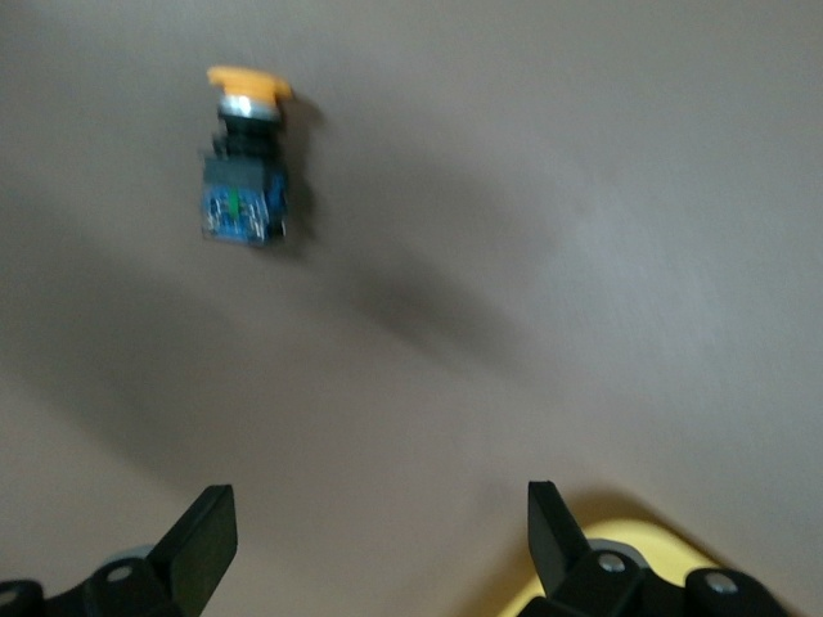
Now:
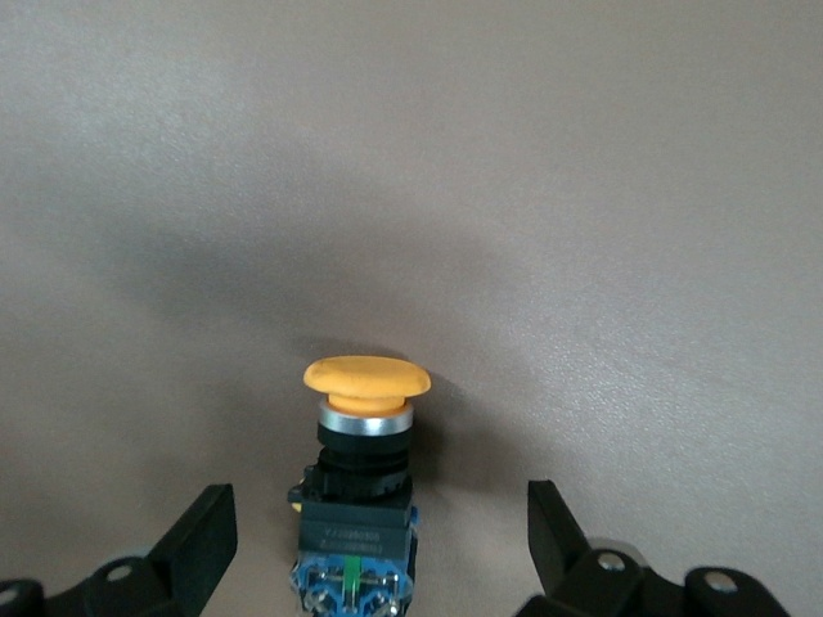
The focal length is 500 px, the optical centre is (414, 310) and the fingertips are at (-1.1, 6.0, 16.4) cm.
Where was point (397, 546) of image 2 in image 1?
[258, 182]
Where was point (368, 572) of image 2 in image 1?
[242, 199]
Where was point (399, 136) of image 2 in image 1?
out of view
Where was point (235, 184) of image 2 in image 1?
out of view
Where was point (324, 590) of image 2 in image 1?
[217, 210]
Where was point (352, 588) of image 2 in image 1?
[234, 209]
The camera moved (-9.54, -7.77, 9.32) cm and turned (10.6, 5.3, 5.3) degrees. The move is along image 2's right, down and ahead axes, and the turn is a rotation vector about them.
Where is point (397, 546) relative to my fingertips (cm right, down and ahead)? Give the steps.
In image 1: (258, 182)
Lens distortion: small
With the camera's turn undone = (258, 182) rotated by (-10.6, -5.3, -5.3) degrees = (203, 291)
Parallax in y = 291 - 546 = -255 px
Pixels from centre = 291 - 310 = -19 px
Depth = (focal length * move down - pixels from centre * move ahead) / parallax = (500 * (-7.77) - (-19) * 9.32) / (-255) = (-3885 - (-177.08)) / (-255) = -3707.92 / (-255) = 14.5 cm
Right of the camera = (x - centre x) * depth / focal length = (397 - 414) * 14.5 / 500 = -0.5 cm
Down from the camera = (y - centre y) * depth / focal length = (546 - 310) * 14.5 / 500 = 6.8 cm
Offset = (right, down, depth) - fingertips = (-0.5, 6.8, 14.5) - (-1.1, 6.0, 16.4) = (0.6, 0.8, -1.9) cm
Would the fingertips close on that exact spot? yes
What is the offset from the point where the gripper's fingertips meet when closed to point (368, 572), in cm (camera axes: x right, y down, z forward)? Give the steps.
In image 1: (242, 199)
Lens distortion: small
With the camera's turn undone = (242, 199) rotated by (-10.6, -5.3, -5.3) degrees = (187, 310)
Parallax in y = 310 - 572 = -262 px
Pixels from centre = 310 - 310 = 0 px
Depth = (focal length * move down - pixels from centre * move ahead) / parallax = (500 * (-7.77) - 0 * 9.32) / (-262) = (-3885 - 0) / (-262) = -3885 / (-262) = 14.8 cm
Right of the camera = (x - centre x) * depth / focal length = (368 - 414) * 14.8 / 500 = -1.4 cm
Down from the camera = (y - centre y) * depth / focal length = (572 - 310) * 14.8 / 500 = 7.8 cm
Offset = (right, down, depth) - fingertips = (-1.4, 7.8, 14.8) - (-1.1, 6.0, 16.4) = (-0.3, 1.8, -1.6) cm
Would the fingertips close on that exact spot? maybe
